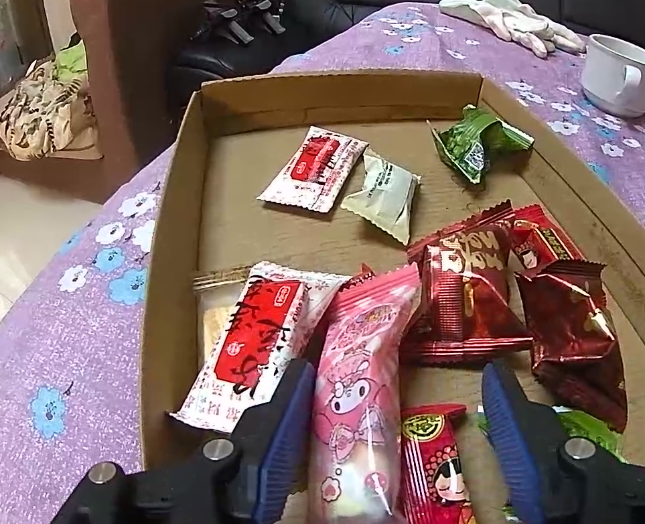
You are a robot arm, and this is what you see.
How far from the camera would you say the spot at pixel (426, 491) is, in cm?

Approximately 10 cm.

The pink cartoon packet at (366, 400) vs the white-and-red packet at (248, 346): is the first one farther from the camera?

No

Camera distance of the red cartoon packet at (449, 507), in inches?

That's 4 in.

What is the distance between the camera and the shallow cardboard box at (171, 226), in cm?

Maybe 17 cm.

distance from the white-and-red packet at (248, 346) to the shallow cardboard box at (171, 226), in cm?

Somewhere around 7 cm.

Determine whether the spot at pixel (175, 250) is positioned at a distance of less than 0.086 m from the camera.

No

